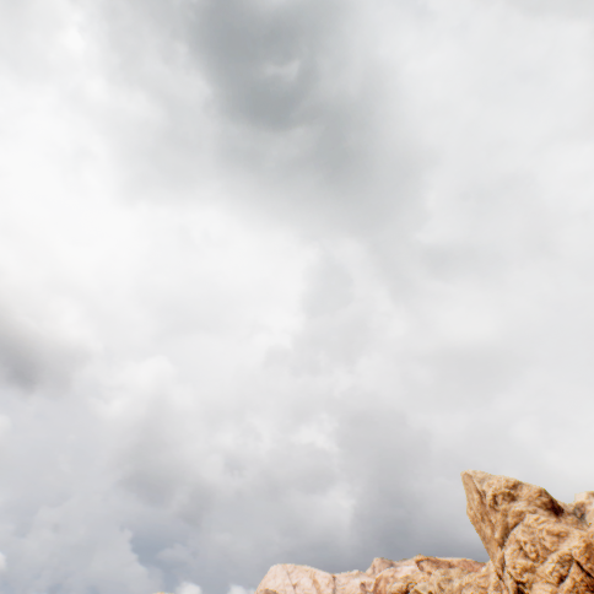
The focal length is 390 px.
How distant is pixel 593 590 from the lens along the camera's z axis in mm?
48275

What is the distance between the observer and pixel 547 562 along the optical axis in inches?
2069

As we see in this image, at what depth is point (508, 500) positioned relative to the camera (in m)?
63.4

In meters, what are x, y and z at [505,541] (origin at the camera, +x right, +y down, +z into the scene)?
(28.98, 33.99, 60.85)

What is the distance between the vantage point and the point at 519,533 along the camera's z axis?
57423 millimetres

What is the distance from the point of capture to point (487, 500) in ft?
212

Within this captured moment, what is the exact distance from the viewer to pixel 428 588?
268ft

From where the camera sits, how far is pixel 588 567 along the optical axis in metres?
48.9

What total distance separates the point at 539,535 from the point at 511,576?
6261 mm

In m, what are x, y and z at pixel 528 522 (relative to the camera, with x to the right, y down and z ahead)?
(30.54, 29.53, 57.54)

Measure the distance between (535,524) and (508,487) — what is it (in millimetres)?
7838

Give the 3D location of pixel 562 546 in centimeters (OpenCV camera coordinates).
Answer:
(3228, 3014, 5343)

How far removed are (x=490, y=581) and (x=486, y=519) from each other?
12.4 m

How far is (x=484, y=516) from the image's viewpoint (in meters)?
69.0

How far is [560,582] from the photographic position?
50669mm
